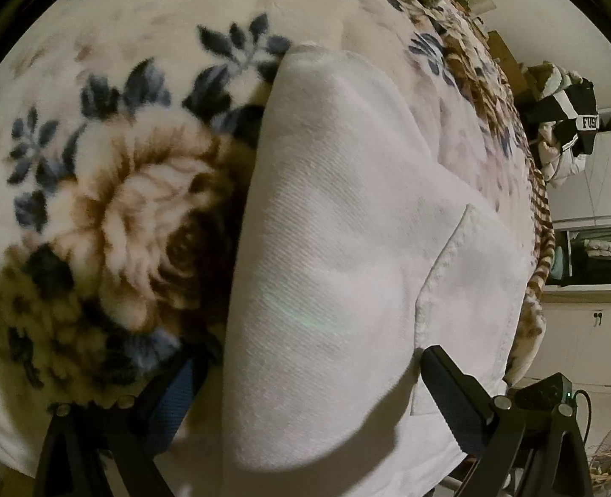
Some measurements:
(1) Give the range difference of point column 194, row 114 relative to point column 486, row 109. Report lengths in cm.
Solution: approximately -13.8 centimetres
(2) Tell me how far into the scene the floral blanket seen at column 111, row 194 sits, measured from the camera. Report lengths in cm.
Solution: approximately 8.5 centimetres
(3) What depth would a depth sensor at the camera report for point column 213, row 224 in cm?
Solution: approximately 10.6 centimetres
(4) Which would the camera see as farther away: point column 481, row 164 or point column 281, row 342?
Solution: point column 481, row 164
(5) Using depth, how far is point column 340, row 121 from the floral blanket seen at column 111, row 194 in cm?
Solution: approximately 9.6 centimetres
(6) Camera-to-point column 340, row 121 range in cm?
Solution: approximately 8.6 centimetres
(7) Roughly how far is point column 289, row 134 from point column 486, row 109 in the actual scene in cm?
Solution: approximately 30.5 centimetres
